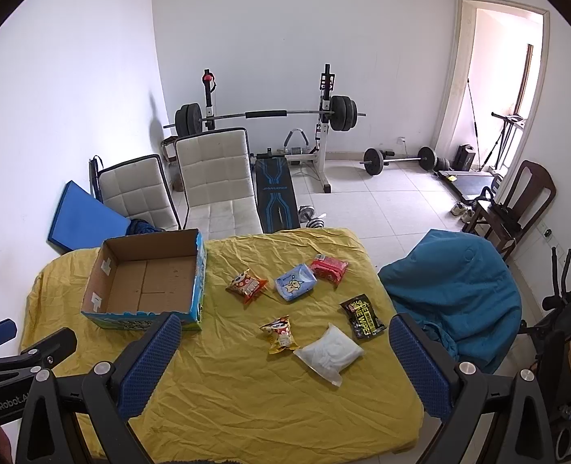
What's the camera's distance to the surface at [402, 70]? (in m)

About 1.814 m.

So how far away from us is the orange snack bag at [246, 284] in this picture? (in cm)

About 61.0 cm.

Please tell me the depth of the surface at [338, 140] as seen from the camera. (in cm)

About 235.8 cm.

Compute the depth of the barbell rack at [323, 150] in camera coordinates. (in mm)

About 2148 mm.

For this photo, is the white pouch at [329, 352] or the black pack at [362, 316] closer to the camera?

The white pouch.

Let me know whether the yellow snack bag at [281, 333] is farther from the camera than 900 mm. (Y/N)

N.

